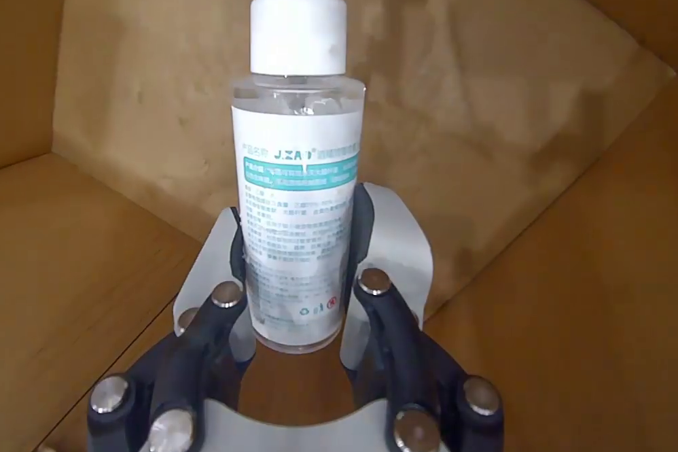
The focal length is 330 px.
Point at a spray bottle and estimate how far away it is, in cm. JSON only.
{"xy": [297, 114], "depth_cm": 8.1}
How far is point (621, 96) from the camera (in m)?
0.140
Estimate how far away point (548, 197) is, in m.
0.164
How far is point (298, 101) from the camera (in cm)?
8.0
